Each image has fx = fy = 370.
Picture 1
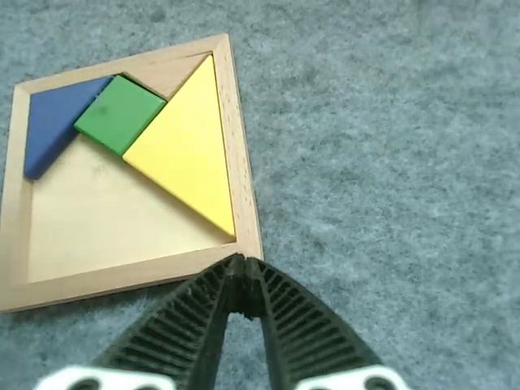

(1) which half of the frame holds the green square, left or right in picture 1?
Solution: Left
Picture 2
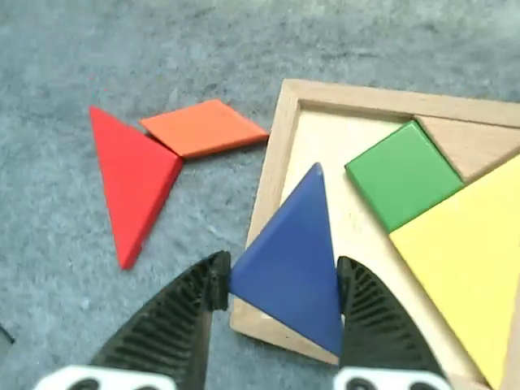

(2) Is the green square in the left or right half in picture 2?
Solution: Right
